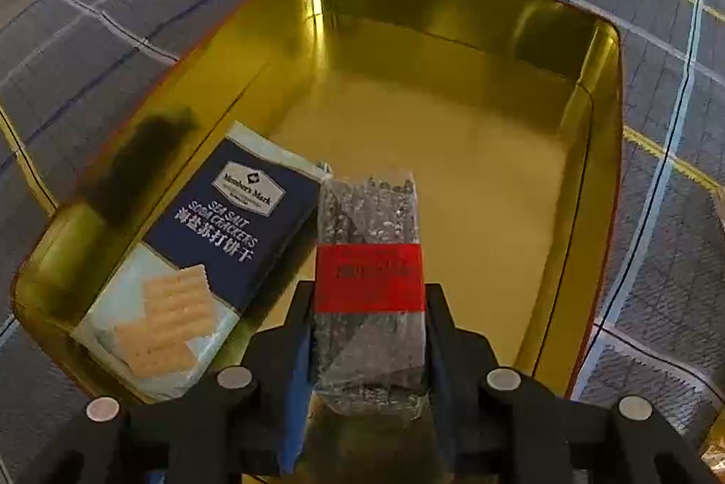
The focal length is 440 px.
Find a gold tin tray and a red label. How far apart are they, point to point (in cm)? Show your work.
Gold tin tray: at (365, 61), depth ≈ 23.8 cm
Red label: at (357, 278), depth ≈ 10.8 cm
Difference across the image ≈ 8.9 cm
Depth difference = 23.8 - 10.8 = 13.0 cm
Distance = √(difference across the image² + depth difference²) = √(8.9² + 13.0²) = 15.8 cm
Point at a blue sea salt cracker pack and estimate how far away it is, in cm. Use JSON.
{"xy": [158, 324], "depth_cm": 14.2}
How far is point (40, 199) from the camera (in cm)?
19.5
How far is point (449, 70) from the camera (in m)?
0.231
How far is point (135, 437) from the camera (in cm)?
6.3
